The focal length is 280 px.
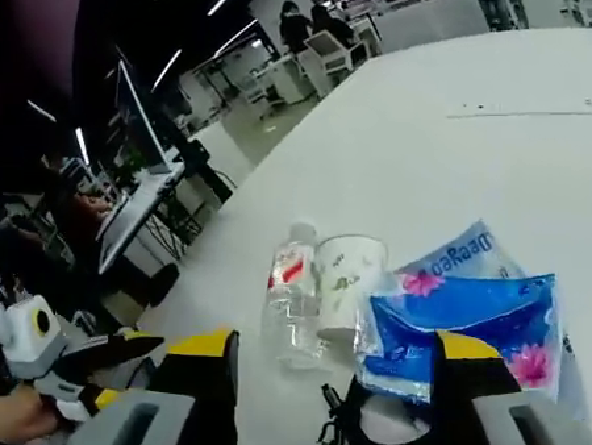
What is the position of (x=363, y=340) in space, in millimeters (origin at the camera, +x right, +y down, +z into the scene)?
(46, 84, 179)

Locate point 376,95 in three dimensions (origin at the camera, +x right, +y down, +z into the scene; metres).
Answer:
(0.196, -0.319, 0.619)

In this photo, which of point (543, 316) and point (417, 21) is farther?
point (417, 21)

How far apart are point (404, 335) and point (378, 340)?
19 millimetres

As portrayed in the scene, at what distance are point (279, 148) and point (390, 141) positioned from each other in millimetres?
344

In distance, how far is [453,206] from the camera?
268 mm

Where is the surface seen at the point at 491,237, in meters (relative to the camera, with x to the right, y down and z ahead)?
(0.165, 0.014, 0.193)

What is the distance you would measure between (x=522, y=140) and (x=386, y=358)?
322mm

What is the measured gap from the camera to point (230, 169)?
209.0cm

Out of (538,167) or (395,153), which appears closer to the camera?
(538,167)

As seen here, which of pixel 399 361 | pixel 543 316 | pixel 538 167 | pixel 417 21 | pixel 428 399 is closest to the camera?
pixel 543 316

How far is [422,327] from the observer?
15.6cm

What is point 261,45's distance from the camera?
4474 mm

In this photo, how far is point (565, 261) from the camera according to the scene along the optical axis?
0.489ft

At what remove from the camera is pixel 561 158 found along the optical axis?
204 mm

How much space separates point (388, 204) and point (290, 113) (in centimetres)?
390.5

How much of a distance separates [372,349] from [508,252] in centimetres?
15.1

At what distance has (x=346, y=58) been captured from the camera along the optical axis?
2557mm

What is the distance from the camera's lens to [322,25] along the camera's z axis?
8.046 feet

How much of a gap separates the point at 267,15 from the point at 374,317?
18.203ft

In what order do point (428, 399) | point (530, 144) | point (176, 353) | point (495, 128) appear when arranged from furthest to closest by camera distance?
point (495, 128), point (530, 144), point (428, 399), point (176, 353)

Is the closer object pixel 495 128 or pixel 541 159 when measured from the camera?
pixel 541 159

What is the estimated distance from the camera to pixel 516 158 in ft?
0.819
